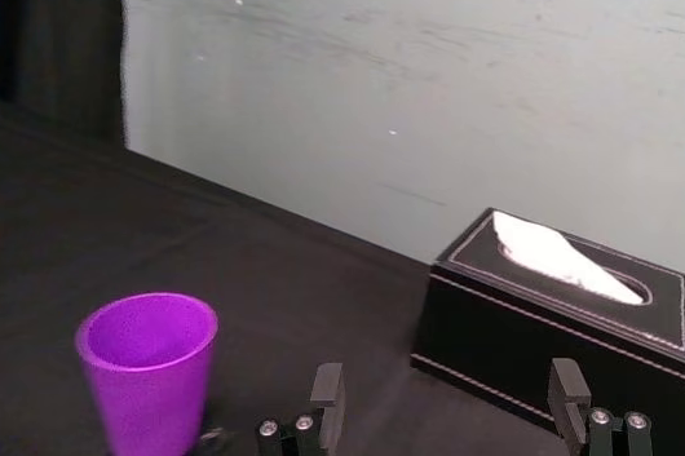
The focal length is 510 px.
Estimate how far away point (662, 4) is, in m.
0.584
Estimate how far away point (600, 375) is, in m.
0.326
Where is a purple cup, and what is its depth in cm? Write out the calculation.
Location: (144, 346)
Edge pixels: (134, 296), (186, 452)
Span in pixels = sqrt((186 - 134)**2 + (452 - 296)**2) = 164 px
Actual span ~ 9.4 cm
Depth = focal length * actual span / span in pixels = 510 * 9.4 / 164 = 29.2 cm
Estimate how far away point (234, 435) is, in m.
0.311
